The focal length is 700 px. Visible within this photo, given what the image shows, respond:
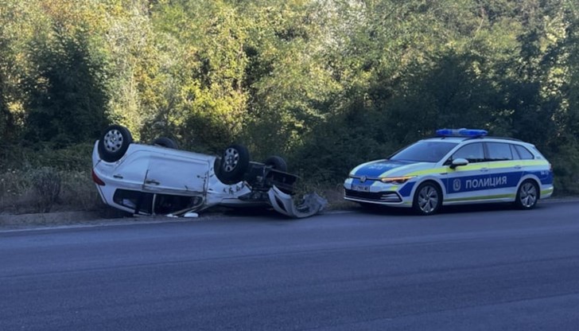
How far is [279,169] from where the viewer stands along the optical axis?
14.0m

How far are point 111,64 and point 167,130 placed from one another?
12.2ft

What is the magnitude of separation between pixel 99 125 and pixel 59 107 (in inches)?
55.3

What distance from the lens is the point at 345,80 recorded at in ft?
80.8

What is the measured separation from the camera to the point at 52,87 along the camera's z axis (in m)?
22.6

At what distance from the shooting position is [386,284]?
7.69 m

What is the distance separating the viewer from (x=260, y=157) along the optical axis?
1938 centimetres

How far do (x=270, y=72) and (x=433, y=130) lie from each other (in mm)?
11104

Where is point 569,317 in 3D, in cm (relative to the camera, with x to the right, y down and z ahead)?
(259, 141, 650)

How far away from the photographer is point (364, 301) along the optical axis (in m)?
6.94

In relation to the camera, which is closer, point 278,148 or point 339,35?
point 278,148

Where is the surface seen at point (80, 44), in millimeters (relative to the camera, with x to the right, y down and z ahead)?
(-6852, -3981, 23062)

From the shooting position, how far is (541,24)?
2744 centimetres

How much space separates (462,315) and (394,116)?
13974mm

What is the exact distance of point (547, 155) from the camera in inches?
818

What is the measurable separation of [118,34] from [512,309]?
23518mm

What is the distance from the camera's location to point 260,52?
1150 inches

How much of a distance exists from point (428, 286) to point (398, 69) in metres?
17.6

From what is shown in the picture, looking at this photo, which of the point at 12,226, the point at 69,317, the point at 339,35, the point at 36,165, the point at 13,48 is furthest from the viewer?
the point at 339,35

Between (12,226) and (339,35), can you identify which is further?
(339,35)

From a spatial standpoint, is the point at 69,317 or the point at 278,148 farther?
the point at 278,148

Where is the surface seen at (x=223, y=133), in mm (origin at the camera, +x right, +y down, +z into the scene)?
(-2623, -1272, 27750)

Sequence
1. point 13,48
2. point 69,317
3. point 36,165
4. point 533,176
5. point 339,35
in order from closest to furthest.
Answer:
1. point 69,317
2. point 533,176
3. point 36,165
4. point 13,48
5. point 339,35
